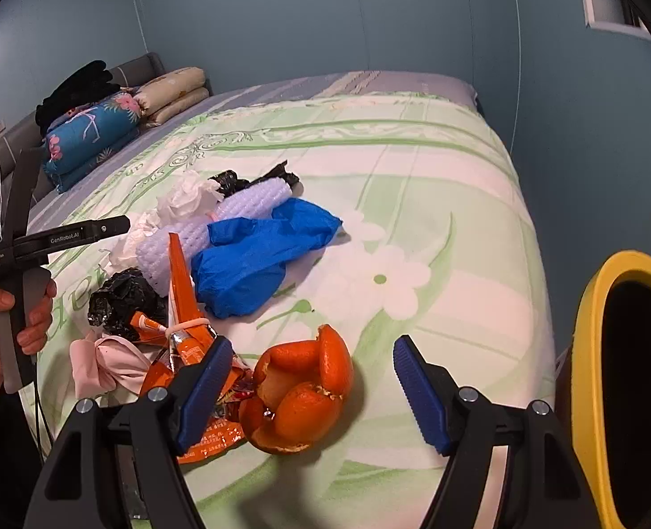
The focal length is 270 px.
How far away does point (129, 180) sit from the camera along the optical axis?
0.53 m

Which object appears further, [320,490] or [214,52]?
[214,52]

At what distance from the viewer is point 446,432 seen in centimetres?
6.0

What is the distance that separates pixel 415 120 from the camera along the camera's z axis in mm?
393

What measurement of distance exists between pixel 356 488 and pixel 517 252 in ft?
0.70

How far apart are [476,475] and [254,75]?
6.679 feet

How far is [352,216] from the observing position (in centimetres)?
25.6

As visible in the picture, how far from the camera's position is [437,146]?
1.038ft

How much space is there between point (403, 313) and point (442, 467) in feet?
0.32

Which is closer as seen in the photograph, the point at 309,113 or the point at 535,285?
the point at 535,285

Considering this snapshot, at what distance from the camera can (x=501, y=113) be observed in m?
1.11

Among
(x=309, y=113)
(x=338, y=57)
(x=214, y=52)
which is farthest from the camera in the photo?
(x=214, y=52)

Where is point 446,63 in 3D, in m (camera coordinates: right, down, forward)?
(0.657, -1.064, 1.052)

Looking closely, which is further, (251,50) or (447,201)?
(251,50)

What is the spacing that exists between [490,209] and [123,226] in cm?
35.5

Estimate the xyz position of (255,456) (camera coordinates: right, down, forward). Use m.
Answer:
(-0.037, 0.105, 0.120)

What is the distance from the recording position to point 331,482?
0.341 feet

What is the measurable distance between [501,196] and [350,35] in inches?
58.83

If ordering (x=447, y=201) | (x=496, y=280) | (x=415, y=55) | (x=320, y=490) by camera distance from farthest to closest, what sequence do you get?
(x=415, y=55)
(x=447, y=201)
(x=496, y=280)
(x=320, y=490)

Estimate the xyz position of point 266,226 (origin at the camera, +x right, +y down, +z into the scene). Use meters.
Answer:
(-0.047, -0.031, 0.215)

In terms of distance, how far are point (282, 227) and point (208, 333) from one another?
102mm

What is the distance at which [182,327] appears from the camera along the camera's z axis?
139mm

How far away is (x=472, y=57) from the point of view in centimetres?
96.3
